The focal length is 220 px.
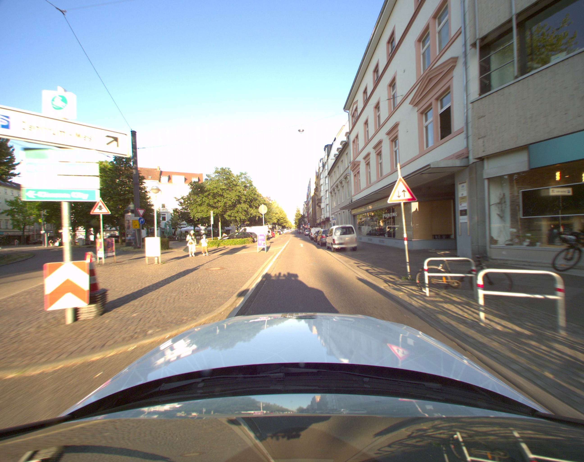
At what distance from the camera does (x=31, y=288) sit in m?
6.27

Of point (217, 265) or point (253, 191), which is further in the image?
point (253, 191)

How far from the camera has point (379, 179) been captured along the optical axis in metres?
17.4

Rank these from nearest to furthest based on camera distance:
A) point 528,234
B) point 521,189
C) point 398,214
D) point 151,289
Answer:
point 151,289, point 528,234, point 521,189, point 398,214

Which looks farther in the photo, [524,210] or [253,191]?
[253,191]

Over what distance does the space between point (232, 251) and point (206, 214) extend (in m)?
10.6

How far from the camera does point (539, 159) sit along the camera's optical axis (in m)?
6.22

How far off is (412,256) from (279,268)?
21.1 ft

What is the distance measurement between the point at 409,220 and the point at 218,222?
92.9 feet

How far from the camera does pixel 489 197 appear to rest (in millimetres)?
7668

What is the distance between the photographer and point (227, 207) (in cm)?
2644

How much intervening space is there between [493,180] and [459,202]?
1323 mm

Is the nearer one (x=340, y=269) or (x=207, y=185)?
(x=340, y=269)

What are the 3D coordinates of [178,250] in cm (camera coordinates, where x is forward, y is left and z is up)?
(1869, 1007, -179)

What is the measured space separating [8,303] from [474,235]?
45.0 ft

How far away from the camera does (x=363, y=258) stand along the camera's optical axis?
35.7 feet

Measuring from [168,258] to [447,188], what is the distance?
1635cm

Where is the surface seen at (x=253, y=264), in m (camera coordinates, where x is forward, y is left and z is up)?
(9.88, 1.93, -1.56)

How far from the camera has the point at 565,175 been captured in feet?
24.6

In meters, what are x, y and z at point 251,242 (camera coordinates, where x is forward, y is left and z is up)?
(25.68, 5.26, -1.45)

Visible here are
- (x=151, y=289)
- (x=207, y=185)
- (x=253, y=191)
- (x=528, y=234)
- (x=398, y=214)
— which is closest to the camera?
(x=151, y=289)

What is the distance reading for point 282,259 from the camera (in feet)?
37.7

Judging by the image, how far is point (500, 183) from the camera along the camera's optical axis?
7.75 m
